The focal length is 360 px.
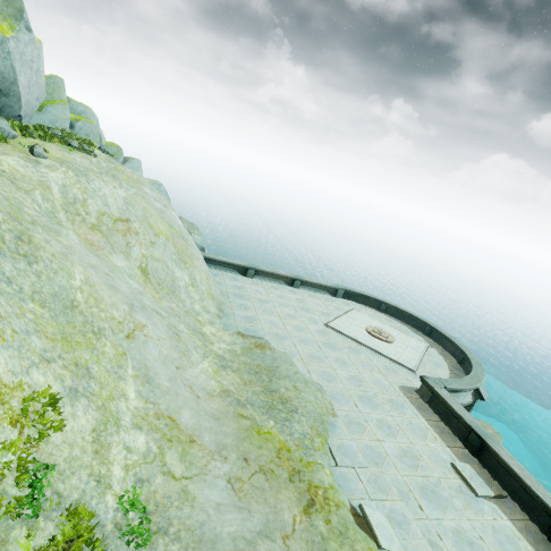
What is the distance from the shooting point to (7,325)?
7.21m

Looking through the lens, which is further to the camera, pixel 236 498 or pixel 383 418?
pixel 383 418

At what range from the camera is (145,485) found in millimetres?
7892

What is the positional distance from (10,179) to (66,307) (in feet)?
19.4

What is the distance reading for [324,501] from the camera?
932cm

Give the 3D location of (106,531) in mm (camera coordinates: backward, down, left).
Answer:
(-6848, 4792, 3174)

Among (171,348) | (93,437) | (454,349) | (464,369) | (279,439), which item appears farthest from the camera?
(454,349)

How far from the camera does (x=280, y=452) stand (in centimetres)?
1037

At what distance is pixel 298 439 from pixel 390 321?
1784cm

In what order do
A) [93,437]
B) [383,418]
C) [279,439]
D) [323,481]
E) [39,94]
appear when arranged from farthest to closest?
1. [39,94]
2. [383,418]
3. [279,439]
4. [323,481]
5. [93,437]

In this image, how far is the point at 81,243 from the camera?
1232 cm

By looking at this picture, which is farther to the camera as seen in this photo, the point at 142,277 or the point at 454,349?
the point at 454,349

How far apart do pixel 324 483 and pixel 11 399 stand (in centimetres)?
776

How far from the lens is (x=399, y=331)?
25.3 metres

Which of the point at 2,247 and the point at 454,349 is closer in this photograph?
the point at 2,247

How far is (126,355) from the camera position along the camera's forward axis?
10250 mm

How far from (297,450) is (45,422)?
21.9 feet

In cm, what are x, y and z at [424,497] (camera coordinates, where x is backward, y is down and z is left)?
(-1138, 691, -465)

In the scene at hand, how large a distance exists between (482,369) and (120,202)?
21.4 meters

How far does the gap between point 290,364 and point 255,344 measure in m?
1.96

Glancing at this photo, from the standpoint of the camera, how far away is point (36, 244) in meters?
9.34

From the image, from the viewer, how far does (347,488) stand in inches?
417

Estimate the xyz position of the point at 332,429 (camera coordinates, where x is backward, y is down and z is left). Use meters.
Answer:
(-12.85, 5.42, -2.03)
